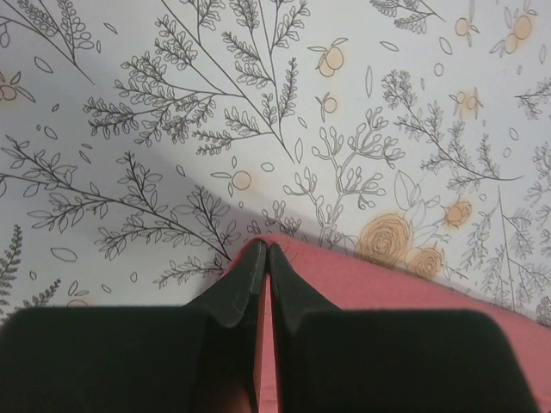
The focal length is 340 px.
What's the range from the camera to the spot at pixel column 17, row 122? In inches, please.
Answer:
4.8
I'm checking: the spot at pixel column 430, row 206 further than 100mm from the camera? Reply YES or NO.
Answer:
YES
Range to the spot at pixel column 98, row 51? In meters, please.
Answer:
0.122
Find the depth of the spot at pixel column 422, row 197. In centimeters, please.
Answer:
19.5
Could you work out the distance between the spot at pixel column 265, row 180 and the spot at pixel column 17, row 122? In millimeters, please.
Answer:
99
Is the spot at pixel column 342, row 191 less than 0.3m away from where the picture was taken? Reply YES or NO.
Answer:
YES
